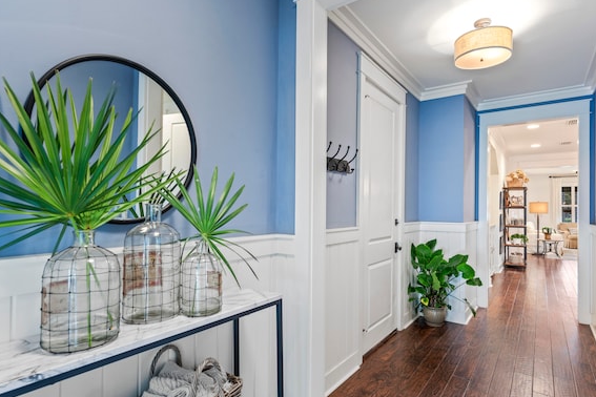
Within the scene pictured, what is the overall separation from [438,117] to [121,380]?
11.9ft

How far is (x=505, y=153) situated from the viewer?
7.64 metres

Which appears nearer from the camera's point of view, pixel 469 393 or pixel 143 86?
pixel 143 86

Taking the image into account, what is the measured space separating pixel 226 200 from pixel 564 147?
825 cm

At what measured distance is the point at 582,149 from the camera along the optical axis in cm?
363

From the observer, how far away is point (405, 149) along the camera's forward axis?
3371mm

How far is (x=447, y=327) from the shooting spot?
3388 millimetres

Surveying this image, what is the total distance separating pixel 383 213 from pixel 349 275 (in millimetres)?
804

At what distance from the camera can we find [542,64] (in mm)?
3102

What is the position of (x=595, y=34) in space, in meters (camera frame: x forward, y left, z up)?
(2.56, -2.16, 1.19)

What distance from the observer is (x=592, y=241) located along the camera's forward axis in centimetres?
339

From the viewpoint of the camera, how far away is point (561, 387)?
2.25 m

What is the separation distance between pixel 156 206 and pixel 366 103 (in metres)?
2.01

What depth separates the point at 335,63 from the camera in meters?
2.32

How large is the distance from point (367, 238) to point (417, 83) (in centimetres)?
180

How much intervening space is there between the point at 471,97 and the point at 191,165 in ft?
11.4

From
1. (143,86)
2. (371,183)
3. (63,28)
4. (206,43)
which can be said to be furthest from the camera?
(371,183)

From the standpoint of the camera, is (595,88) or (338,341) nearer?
(338,341)

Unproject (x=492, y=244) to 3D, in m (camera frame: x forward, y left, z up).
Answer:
(5.78, -3.21, -0.76)

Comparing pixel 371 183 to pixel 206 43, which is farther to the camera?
pixel 371 183

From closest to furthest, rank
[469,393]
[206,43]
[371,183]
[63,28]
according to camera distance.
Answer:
[63,28] < [206,43] < [469,393] < [371,183]

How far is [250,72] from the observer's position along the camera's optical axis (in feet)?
5.50

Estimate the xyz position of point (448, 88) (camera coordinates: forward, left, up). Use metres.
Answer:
(3.60, -1.54, 1.13)
